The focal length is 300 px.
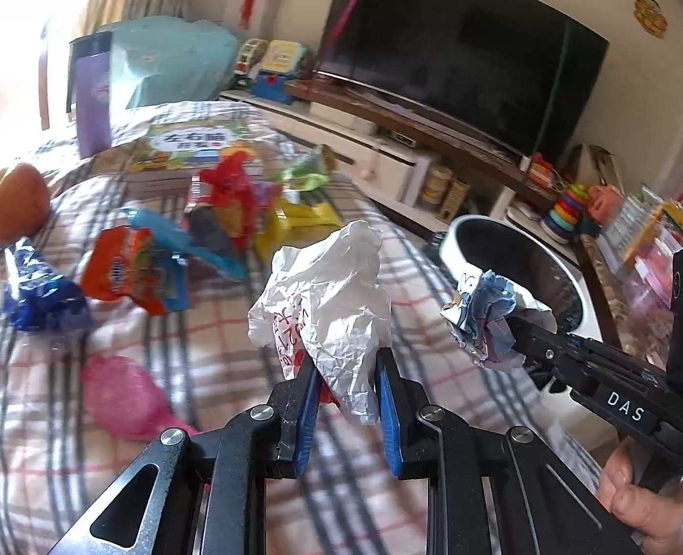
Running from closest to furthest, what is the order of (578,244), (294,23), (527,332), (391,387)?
1. (391,387)
2. (527,332)
3. (578,244)
4. (294,23)

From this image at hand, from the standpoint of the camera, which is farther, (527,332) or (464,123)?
(464,123)

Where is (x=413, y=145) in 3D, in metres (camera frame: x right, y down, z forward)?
(0.304, -0.564, 1.181)

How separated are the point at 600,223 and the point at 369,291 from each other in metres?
1.187

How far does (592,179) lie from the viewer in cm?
90.5

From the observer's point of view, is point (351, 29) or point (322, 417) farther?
point (351, 29)

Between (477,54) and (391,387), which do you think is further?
(477,54)

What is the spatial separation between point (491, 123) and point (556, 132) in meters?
0.285

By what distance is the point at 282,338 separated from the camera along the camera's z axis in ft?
0.400

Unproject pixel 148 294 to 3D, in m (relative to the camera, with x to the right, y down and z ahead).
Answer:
(-0.136, 0.011, 0.181)

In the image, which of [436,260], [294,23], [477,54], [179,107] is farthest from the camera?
[294,23]

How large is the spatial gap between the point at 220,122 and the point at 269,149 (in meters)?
0.093

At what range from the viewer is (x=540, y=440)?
0.193 feet

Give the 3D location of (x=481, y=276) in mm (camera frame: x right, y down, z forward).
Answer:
(78, -1, 155)

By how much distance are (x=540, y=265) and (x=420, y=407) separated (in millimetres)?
390

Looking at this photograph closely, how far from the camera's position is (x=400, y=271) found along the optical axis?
0.277m

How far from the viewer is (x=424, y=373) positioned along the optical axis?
7.93 inches

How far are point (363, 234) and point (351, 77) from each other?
147.9 centimetres

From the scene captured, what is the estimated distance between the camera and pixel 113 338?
0.516ft

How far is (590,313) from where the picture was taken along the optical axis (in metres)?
0.592

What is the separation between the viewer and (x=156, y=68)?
1054 mm

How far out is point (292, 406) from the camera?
8.3 cm

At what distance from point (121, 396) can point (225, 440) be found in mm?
110
